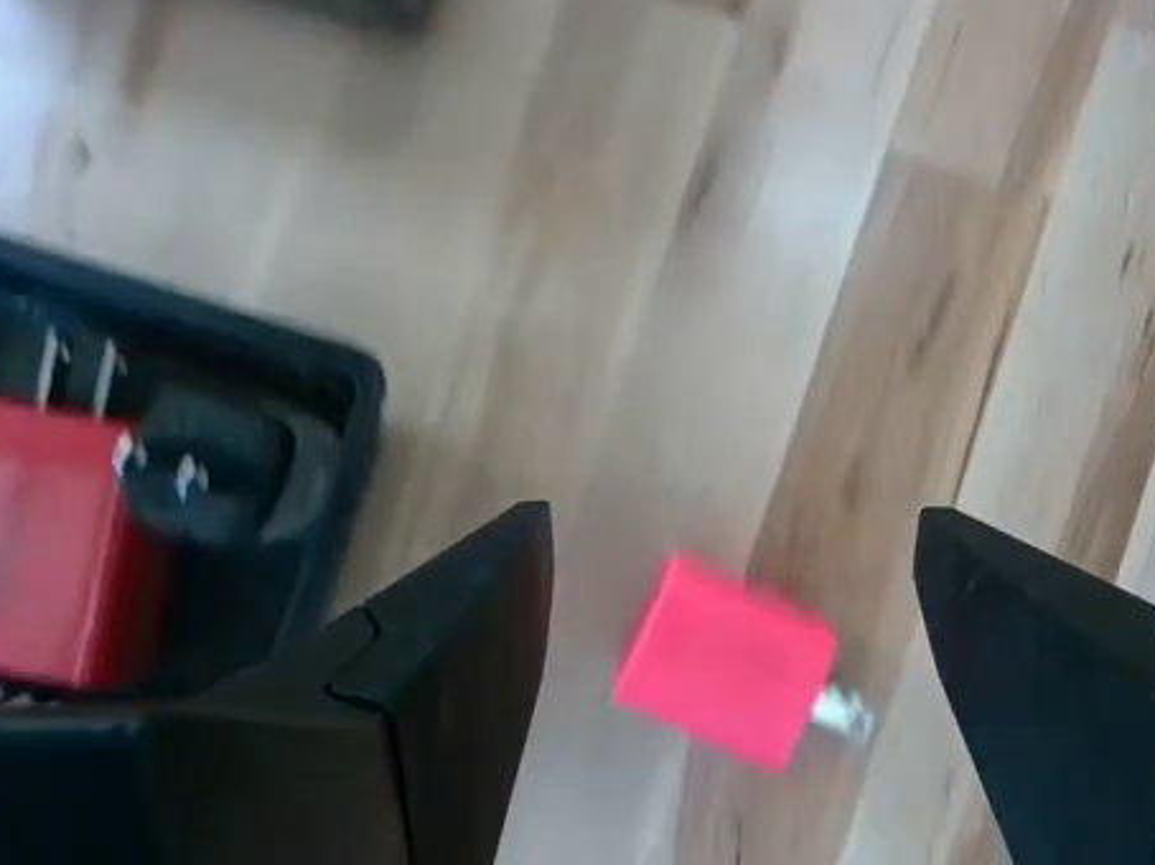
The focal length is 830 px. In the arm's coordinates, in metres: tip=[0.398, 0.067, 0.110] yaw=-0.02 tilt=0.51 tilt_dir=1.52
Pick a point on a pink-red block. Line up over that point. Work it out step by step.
Pink-red block: pixel (726, 662)
Spot straight below the gripper: (702, 553)
Offset right in the image ≈ 0.002 m
Offset up in the image ≈ -0.022 m
Image right, in the arm's axes = (cos(yaw), sin(yaw)) = (cos(-0.02), sin(-0.02)) = (1.000, -0.020)
Image up, in the arm's axes = (-sin(yaw), cos(yaw)) = (0.020, 1.000)
Move = offset right * image right + offset up * image up = 0.002 * (1.000, -0.020) + (-0.022) * (0.020, 1.000) = (0.002, -0.022) m
Target = tip + move = (0.398, 0.067) + (0.002, -0.022) = (0.400, 0.045) m
Length of the move = sqrt(0.002^2 + (-0.022)^2) = 0.022 m
Lined up before the move (within 0.02 m)? 0.022 >= 0.02, so no
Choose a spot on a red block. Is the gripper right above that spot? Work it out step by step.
Red block: pixel (13, 568)
Spot straight below the gripper: (702, 553)
Offset right in the image ≈ -0.146 m
Offset up in the image ≈ -0.003 m
Image right, in the arm's axes = (cos(yaw), sin(yaw)) = (cos(-0.02), sin(-0.02)) = (1.000, -0.020)
Image up, in the arm's axes = (-sin(yaw), cos(yaw)) = (0.020, 1.000)
Move = offset right * image right + offset up * image up = -0.146 * (1.000, -0.020) + (-0.003) * (0.020, 1.000) = (-0.146, 0.000) m
Target = tip + move = (0.398, 0.067) + (-0.146, 0.000) = (0.252, 0.067) m
Length of the move = sqrt((-0.146)^2 + 0.000^2) = 0.146 m
Lined up (within 0.02 m)? 0.146 >= 0.02, so no
